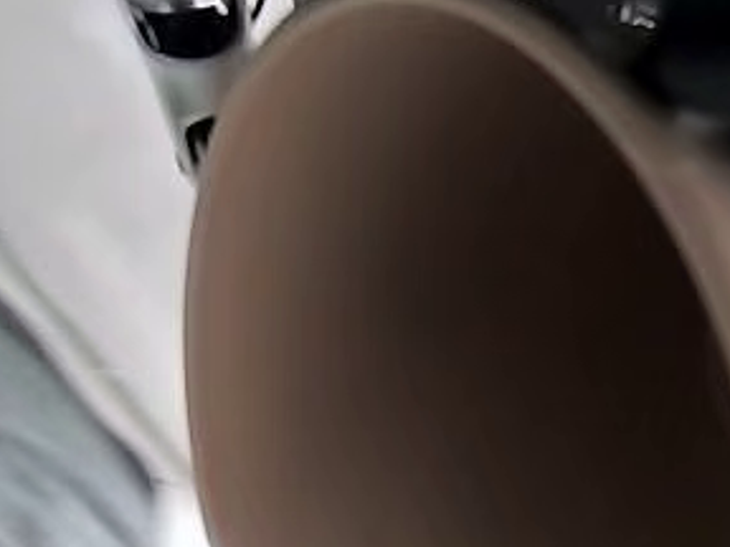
(1) How far off is the spot at pixel [427, 153] from whoever took this picture, in cm?
Solution: 11cm.
(2) Between the spot at pixel [586, 196] and the spot at pixel [427, 153], what's the distance, in cm?
Solution: 3cm.
(3) Estimate depth: the spot at pixel [219, 145]. (in cm)
Solution: 10cm.
(4) When you look at this picture and think about how far things are from the camera, which would you say is nearer, the spot at pixel [482, 264] or the spot at pixel [325, 39]?
Solution: The spot at pixel [325, 39].
(5) Compute the depth of the spot at pixel [586, 196] in camera coordinates. (in cm)
Solution: 12cm.
(6) Give the depth of the spot at pixel [290, 193] relative to the camera. (in cm)
Solution: 11cm.
(7) If you measured straight from the spot at pixel [290, 193] to the spot at pixel [482, 264] with a ruler, what would you get, in cm?
Solution: 4cm.
